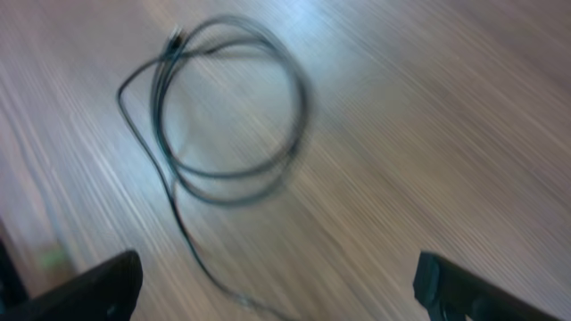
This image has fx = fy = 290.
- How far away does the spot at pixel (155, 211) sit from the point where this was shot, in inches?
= 10.6
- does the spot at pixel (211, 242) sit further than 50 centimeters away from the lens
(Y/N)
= N
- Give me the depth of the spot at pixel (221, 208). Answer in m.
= 0.241
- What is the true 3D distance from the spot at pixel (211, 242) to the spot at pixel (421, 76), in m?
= 0.204
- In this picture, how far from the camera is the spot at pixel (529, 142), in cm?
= 16.3
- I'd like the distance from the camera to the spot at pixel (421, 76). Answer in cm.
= 18.2
